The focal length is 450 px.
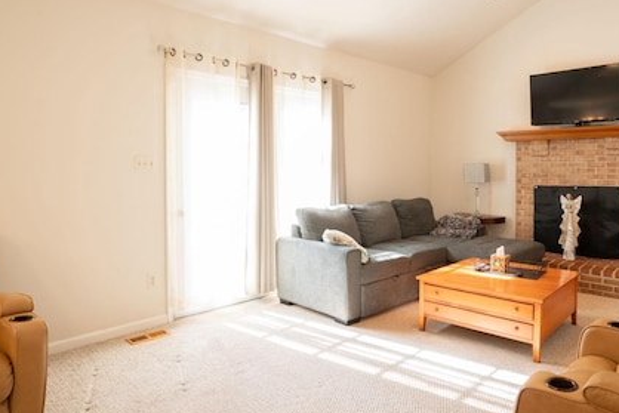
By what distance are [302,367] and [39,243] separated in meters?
2.03

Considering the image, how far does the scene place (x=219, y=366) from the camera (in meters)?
3.22

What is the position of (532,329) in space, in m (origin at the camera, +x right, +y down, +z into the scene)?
(1.52, 0.84, 3.00)

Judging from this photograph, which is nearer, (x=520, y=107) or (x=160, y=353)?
(x=160, y=353)

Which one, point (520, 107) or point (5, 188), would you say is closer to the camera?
point (5, 188)

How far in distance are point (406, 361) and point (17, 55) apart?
3.36m

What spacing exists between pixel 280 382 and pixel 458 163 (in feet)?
14.4

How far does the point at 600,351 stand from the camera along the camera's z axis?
1.99 metres

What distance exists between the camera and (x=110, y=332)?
12.5 feet

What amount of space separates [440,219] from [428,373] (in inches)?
121

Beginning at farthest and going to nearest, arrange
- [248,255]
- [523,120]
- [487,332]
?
1. [523,120]
2. [248,255]
3. [487,332]

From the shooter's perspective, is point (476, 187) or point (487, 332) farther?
point (476, 187)

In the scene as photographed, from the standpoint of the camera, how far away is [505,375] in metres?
2.85

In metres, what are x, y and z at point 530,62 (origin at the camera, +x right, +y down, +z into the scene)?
(2.83, -1.83, 5.34)

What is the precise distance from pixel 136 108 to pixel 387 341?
271 cm

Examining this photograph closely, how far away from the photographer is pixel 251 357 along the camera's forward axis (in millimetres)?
3336

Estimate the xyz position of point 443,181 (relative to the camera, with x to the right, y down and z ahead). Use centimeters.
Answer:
(199, -37, 648)

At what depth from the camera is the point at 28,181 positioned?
3.37 meters

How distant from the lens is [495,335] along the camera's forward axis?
11.1 feet

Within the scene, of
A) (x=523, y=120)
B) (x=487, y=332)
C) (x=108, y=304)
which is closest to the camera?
(x=487, y=332)

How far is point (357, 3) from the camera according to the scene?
4411 millimetres

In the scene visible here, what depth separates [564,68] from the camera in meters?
5.06

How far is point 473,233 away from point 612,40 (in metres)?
2.73
